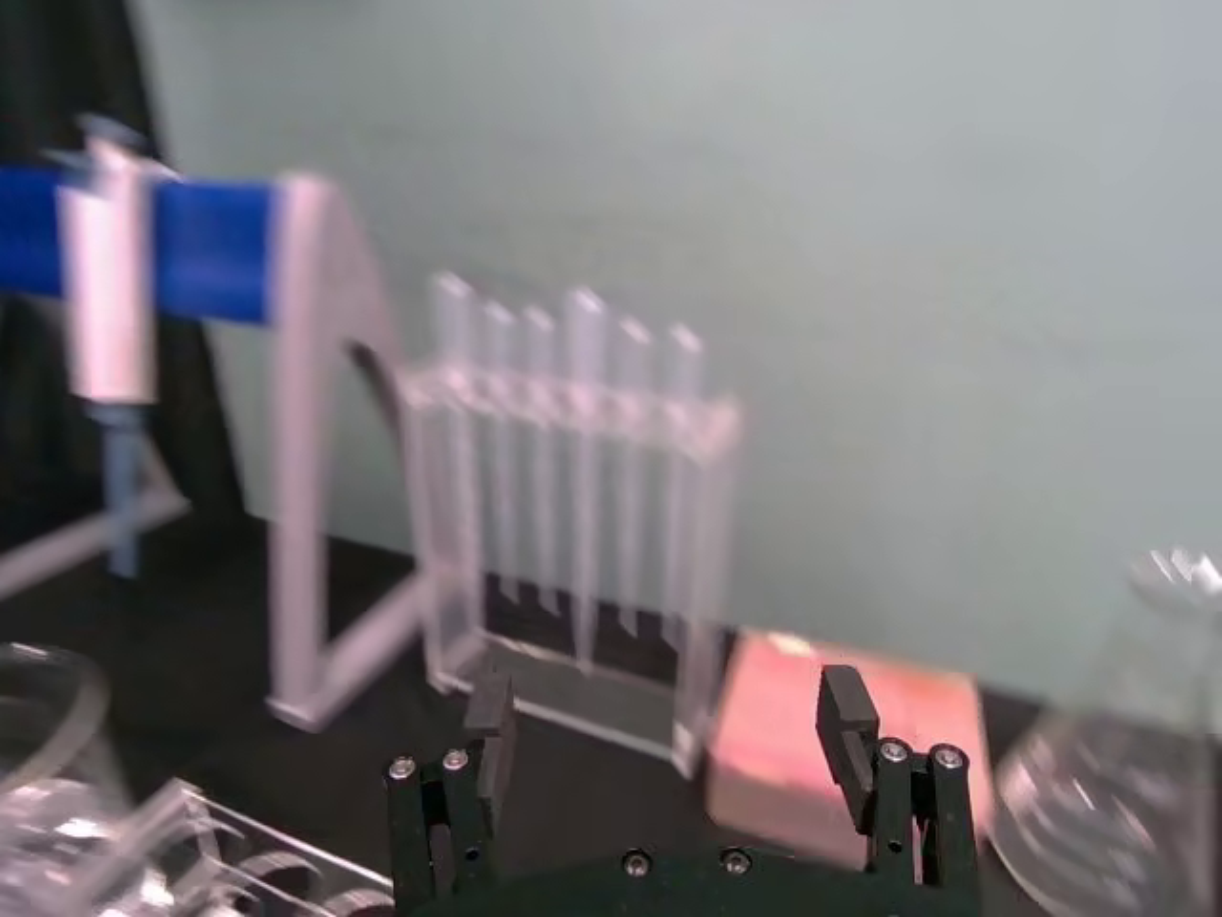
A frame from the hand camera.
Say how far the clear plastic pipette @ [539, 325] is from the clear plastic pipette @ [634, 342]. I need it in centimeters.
4.5cm
